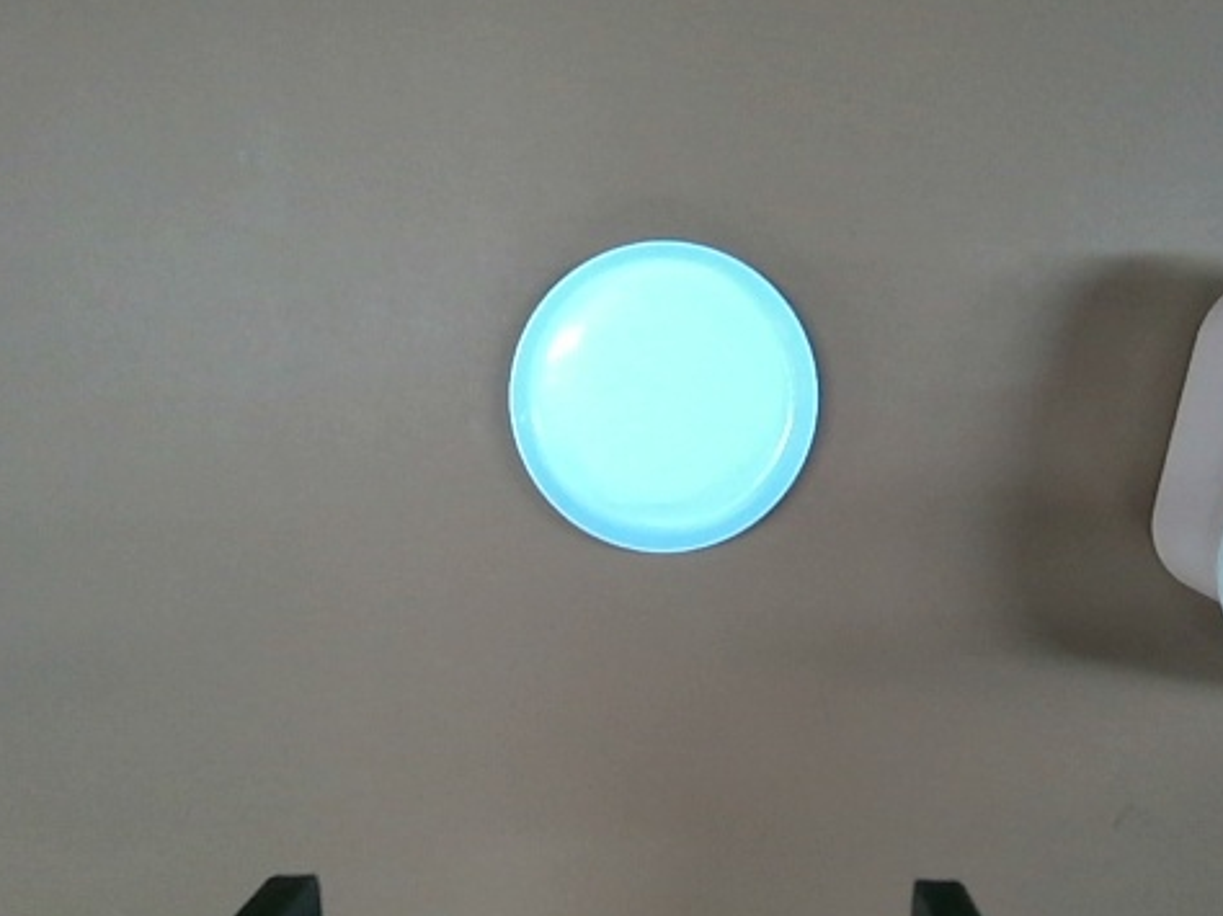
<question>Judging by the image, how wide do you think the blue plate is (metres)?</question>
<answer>0.188</answer>
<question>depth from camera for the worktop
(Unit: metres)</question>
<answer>0.655</answer>
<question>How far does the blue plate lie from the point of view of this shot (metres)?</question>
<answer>0.617</answer>
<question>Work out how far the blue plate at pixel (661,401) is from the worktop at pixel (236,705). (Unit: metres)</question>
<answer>0.343</answer>
